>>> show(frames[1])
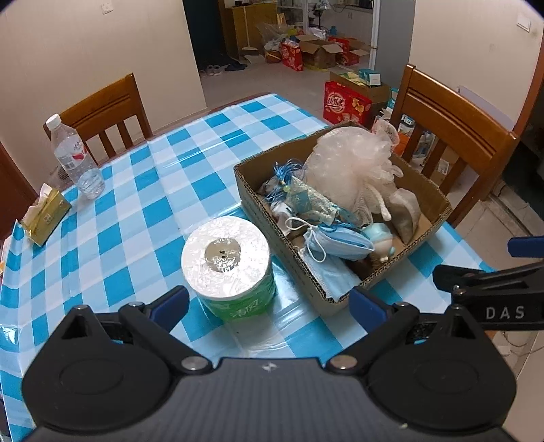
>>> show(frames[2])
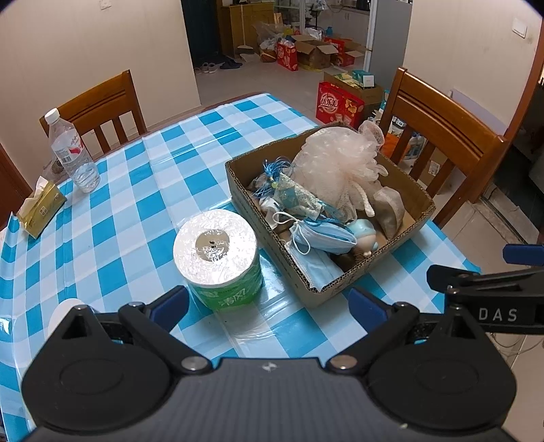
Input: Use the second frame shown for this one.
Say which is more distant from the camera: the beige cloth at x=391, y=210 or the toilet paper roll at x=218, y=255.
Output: The beige cloth
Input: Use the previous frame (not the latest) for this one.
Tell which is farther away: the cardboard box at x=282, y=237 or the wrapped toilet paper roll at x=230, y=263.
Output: The cardboard box
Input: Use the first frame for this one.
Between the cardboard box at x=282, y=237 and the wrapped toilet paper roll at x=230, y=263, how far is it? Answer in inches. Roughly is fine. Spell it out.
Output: Three inches
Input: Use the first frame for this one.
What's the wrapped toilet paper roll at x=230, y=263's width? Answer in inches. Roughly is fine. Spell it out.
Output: Four inches
